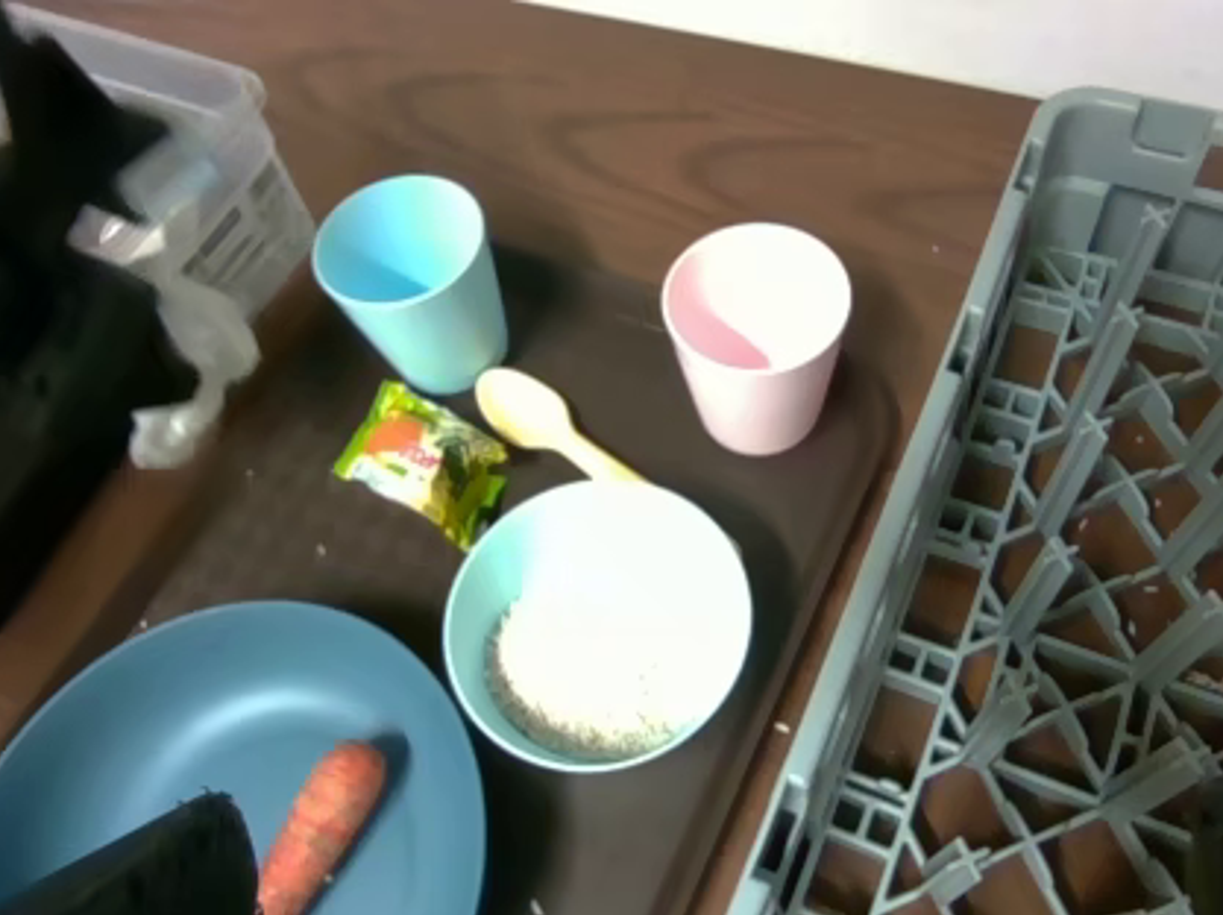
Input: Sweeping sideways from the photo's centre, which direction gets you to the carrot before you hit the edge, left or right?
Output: left
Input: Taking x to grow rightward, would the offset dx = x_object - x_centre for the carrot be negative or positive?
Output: negative
